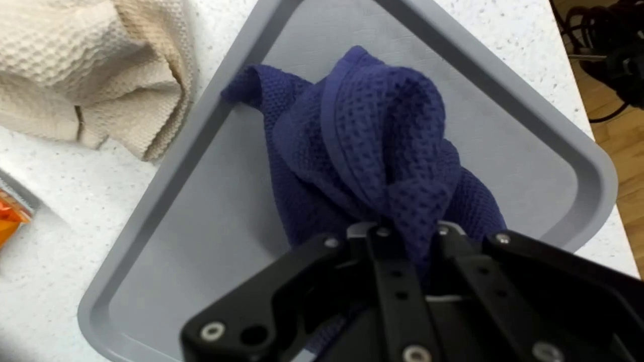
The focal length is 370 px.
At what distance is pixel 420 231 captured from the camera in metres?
0.125

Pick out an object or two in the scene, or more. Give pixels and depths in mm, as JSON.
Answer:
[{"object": "grey tray", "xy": [195, 216], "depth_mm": 305}, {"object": "dark blue waffle-weave cloth", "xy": [363, 130], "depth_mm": 133}]

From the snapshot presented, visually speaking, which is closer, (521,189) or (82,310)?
(521,189)

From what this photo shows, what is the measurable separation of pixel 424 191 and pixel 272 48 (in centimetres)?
17.0

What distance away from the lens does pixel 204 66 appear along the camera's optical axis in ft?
0.850

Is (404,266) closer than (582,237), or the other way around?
(404,266)

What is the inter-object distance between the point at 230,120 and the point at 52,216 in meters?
0.181

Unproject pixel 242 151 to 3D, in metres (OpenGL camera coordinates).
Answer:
(-0.064, 0.019, -0.281)

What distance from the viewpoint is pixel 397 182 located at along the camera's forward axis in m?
0.132

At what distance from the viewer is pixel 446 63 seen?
25.3 cm

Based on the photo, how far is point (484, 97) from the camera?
0.262 m

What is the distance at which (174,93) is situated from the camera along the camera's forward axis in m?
0.243

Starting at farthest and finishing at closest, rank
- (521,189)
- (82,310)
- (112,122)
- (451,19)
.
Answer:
1. (82,310)
2. (521,189)
3. (112,122)
4. (451,19)

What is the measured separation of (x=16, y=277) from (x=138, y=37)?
0.869ft

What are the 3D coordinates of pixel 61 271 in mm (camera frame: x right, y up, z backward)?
(-239, -86, -332)

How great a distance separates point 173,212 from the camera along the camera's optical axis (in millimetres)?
303

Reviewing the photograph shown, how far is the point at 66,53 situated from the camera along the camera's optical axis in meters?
0.183

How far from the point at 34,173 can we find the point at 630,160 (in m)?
1.313
